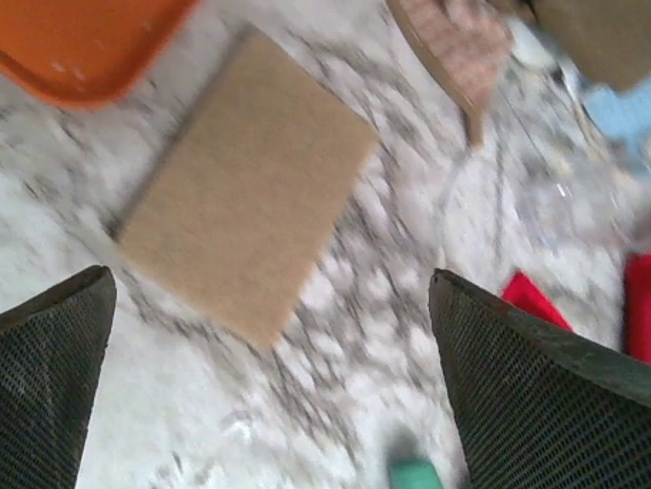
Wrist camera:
Operator: Range to point <650, 120>, in mm?
Robot: Approx. 437 millimetres
Operator: Between point <351, 367> and point <14, 469>, what's closest to the camera?
Robot: Point <14, 469>
Operator: Could you check which is nearer to the camera, point <74, 197> or point <231, 131>?
Robot: Point <74, 197>
Operator: For this image, is the camera closer to point <381, 274> or not, when compared with point <533, 176>? (Y/N)
Robot: Y
Operator: From point <381, 274>, how far is point <14, 469>, in mm?
Robot: Approx. 268 millimetres
